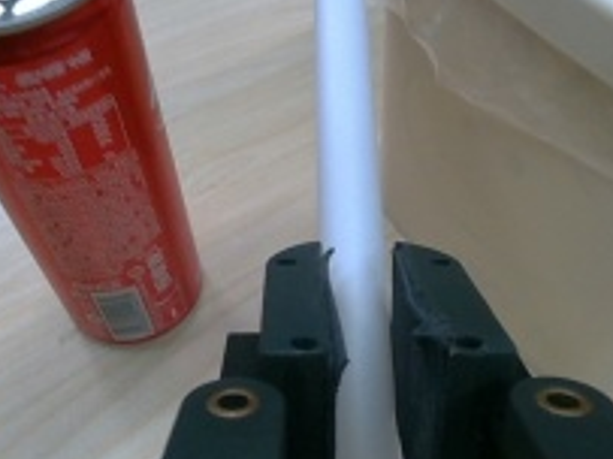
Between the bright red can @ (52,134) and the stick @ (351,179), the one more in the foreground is the stick.
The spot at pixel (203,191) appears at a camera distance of 30.7 centimetres.
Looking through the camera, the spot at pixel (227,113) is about 34.0 centimetres away.
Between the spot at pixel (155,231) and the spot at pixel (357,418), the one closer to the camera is the spot at pixel (357,418).
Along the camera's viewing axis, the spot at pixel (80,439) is 23.3 centimetres out.
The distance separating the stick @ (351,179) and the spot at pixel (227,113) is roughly 22.6 centimetres.
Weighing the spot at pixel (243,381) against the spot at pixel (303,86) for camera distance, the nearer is the spot at pixel (243,381).
